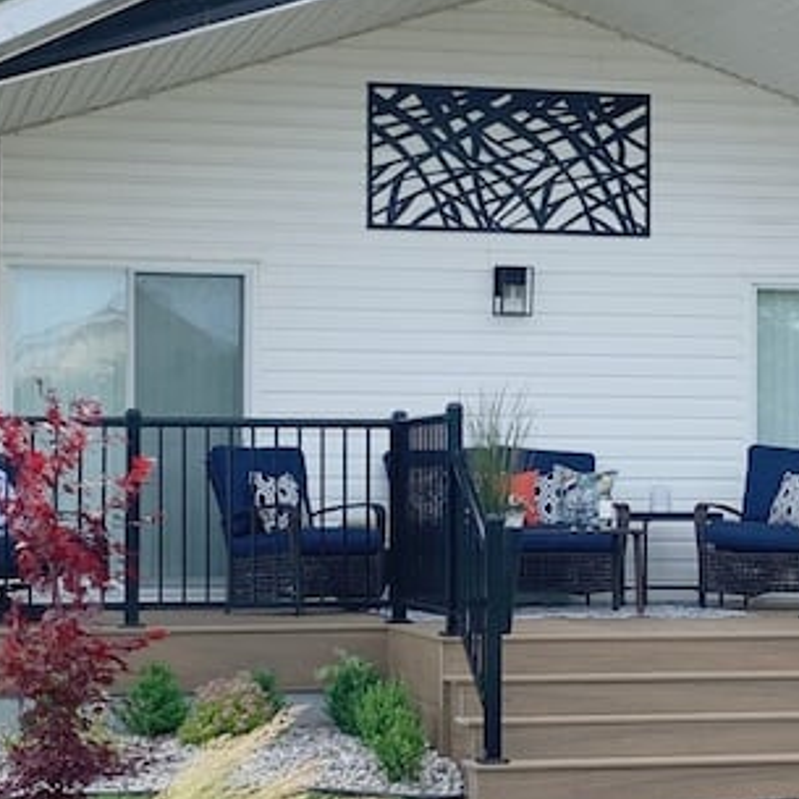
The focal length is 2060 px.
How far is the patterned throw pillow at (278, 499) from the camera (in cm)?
995.3
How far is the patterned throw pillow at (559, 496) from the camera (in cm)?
1052.3
